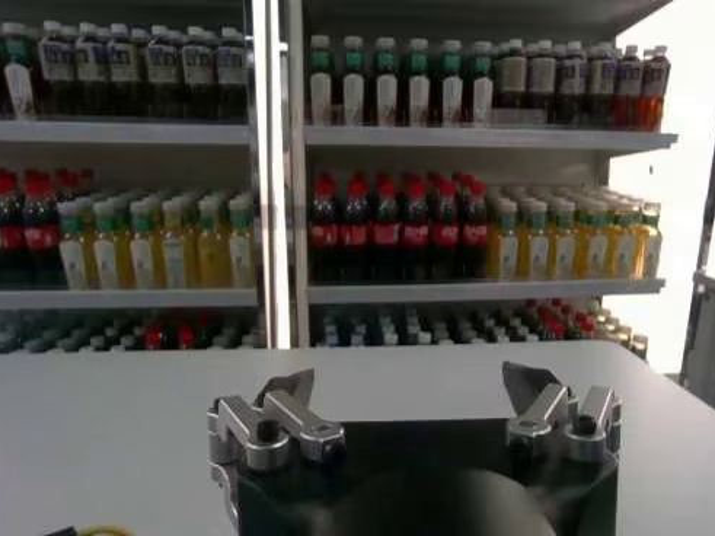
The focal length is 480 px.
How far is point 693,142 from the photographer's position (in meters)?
1.49

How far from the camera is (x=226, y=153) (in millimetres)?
1401

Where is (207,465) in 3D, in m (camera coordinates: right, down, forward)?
(-0.115, 0.153, 0.382)

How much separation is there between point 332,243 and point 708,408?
0.81 m

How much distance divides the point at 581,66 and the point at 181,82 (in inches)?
35.47

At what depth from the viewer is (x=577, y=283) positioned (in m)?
1.11

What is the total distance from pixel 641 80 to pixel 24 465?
1296mm

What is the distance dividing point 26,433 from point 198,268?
0.72m

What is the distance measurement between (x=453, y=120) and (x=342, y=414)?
840 millimetres

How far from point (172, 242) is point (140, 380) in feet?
2.09

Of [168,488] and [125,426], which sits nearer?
[168,488]

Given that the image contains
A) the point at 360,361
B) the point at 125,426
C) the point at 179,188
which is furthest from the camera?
the point at 179,188

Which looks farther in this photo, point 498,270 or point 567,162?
point 567,162

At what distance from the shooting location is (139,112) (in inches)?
43.57

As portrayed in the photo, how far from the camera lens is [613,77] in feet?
3.53

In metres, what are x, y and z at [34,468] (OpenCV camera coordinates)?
(-0.246, 0.153, 0.387)

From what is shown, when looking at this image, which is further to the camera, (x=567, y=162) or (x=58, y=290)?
(x=567, y=162)

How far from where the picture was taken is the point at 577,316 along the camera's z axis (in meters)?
1.22

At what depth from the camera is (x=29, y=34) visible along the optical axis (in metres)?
1.07

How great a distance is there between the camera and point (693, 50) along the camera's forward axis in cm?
143.6

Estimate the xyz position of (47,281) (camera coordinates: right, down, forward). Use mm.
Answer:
(-690, 32, 1137)

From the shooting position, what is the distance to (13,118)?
1099 mm

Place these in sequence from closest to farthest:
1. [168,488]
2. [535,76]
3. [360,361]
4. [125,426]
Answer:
[168,488]
[125,426]
[360,361]
[535,76]
